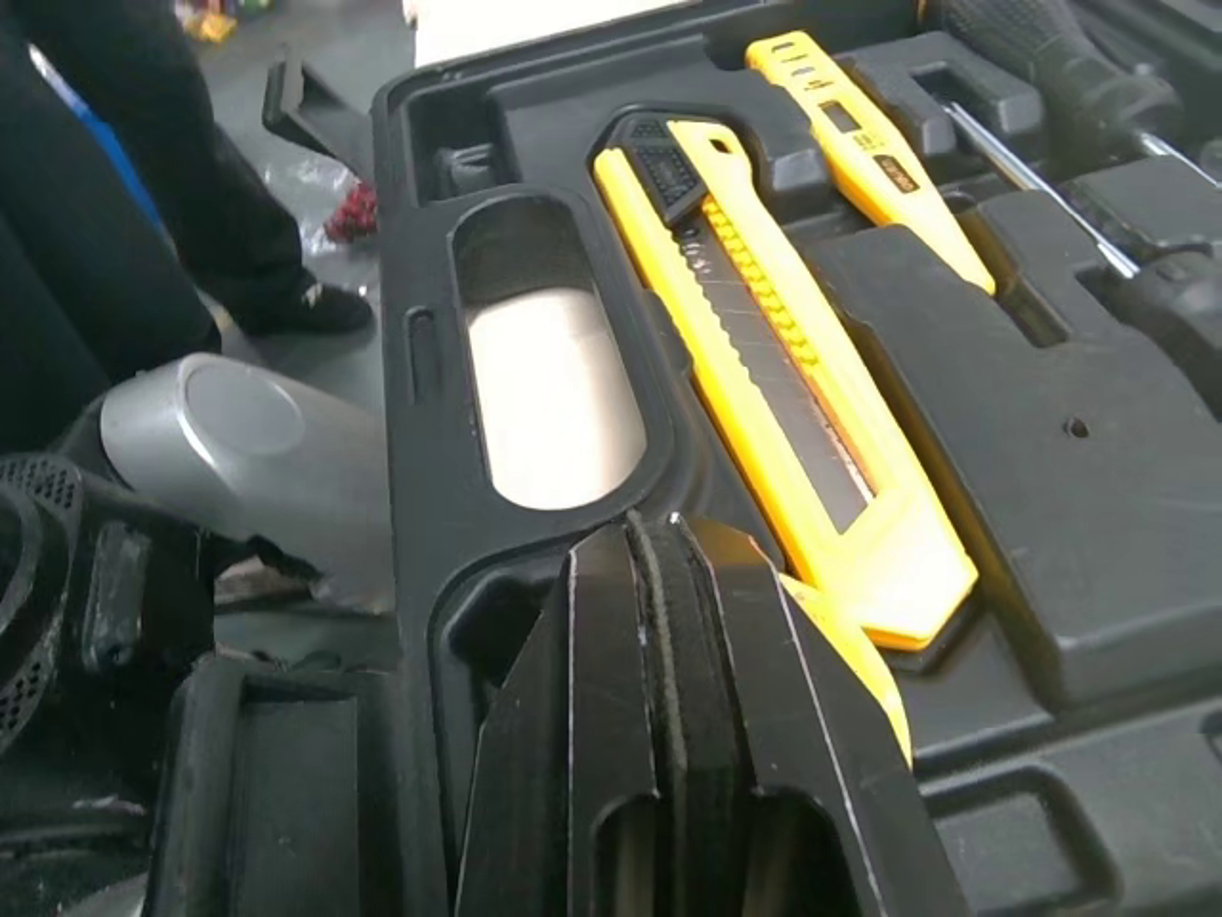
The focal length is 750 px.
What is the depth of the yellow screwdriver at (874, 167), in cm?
15.9
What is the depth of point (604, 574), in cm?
7.8
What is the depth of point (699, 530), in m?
0.09
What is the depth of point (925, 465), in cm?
11.3
